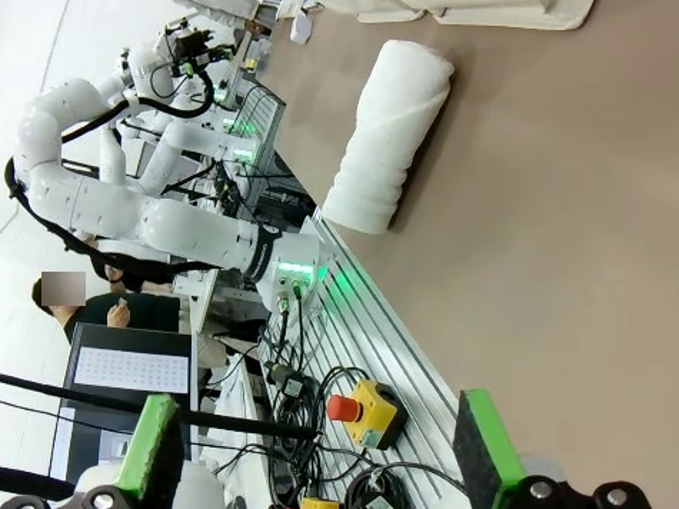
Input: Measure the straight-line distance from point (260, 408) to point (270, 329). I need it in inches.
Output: About 8.3 inches apart.
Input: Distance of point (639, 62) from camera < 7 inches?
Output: no
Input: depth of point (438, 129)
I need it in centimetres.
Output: Approximately 55.3 centimetres.
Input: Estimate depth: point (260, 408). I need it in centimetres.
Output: Depth: 125.8 centimetres.
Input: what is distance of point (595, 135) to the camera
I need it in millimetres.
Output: Its depth is about 342 millimetres.
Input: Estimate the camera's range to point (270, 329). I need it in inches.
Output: 52.9 inches from the camera.
